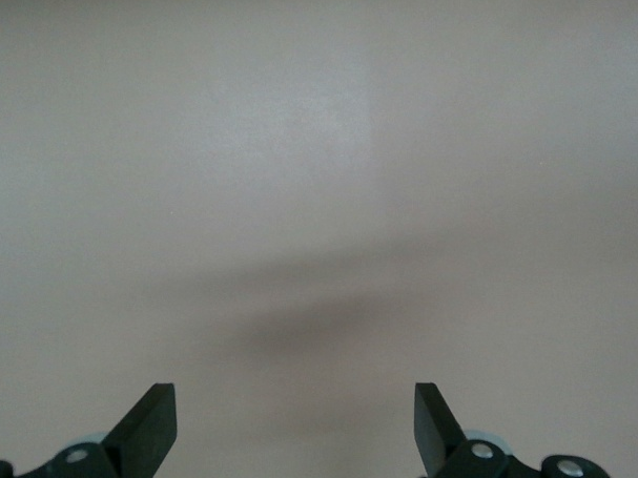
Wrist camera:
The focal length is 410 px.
Tell me the distance from the viewpoint to the spot at pixel (423, 111).
Answer:
54.5 centimetres.
Which one is deeper in the image, the spot at pixel (443, 401) or the spot at pixel (613, 81)?
Answer:
The spot at pixel (613, 81).
Taking depth into account, what's the distance between the spot at pixel (262, 53) and the spot at pixel (423, 111)?
Answer:
22.7 centimetres.
Camera distance of the spot at pixel (410, 139)?
Answer:
54.7 centimetres.
